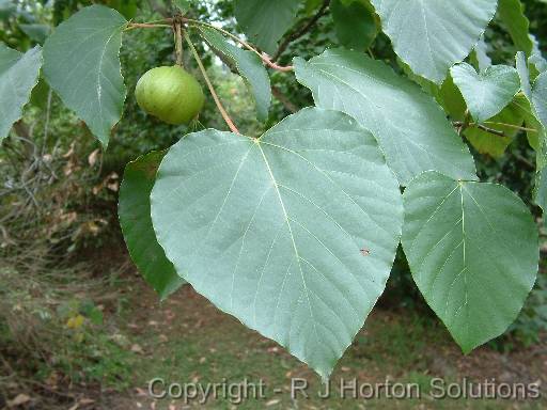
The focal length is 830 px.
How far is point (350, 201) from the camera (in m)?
0.491
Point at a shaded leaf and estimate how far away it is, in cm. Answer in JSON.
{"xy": [284, 227], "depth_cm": 47.7}
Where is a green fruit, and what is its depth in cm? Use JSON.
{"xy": [170, 94], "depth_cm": 60.4}
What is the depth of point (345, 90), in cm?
56.4
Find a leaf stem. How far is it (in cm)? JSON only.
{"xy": [244, 44], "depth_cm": 63.3}
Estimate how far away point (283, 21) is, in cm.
73.4
